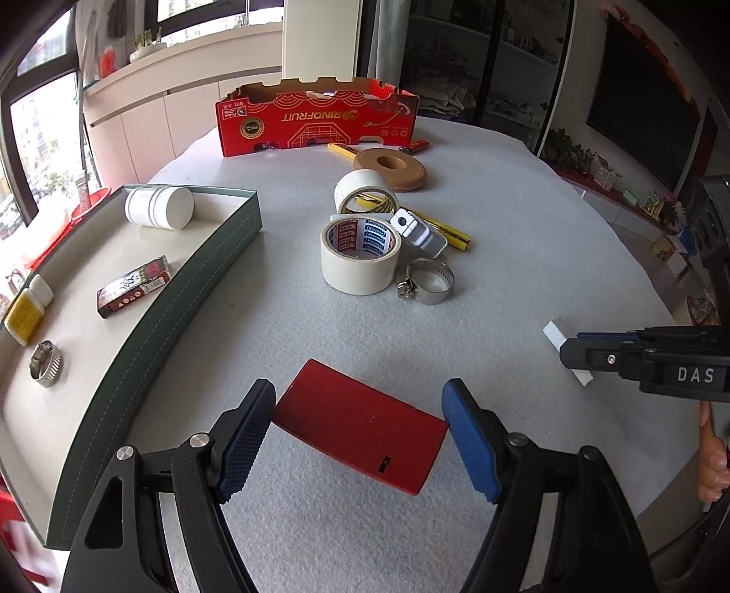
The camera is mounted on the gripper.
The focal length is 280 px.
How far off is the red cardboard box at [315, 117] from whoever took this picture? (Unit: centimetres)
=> It's about 31.9cm away.
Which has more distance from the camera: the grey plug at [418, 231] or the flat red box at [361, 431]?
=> That's the grey plug.
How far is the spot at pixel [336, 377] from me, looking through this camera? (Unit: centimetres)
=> It's roughly 11.5cm from the lens.
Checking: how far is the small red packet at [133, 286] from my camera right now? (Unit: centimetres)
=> The depth is 15.3cm.
